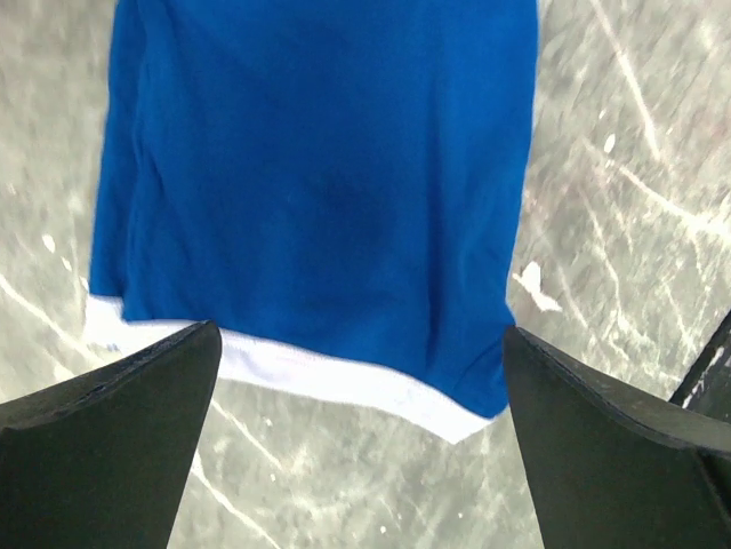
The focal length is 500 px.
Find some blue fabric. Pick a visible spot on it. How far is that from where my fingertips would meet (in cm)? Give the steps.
Where the fingertips would meet: pixel (358, 335), depth ≈ 14.9 cm
Blue fabric: pixel (318, 132), depth ≈ 20.3 cm
Ahead = object depth − fingertip depth = 20.3 − 14.9 = 5.4 cm
Right of the fingertips ≈ -1.9 cm
Down from the fingertips ≈ -7.7 cm
Distance = √(ahead² + right² + down²) = √(5.4² + (-1.9)² + (-7.7)²) = 9.6 cm
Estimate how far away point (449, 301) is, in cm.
23.4
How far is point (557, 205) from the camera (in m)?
0.252
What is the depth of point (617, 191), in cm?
26.0
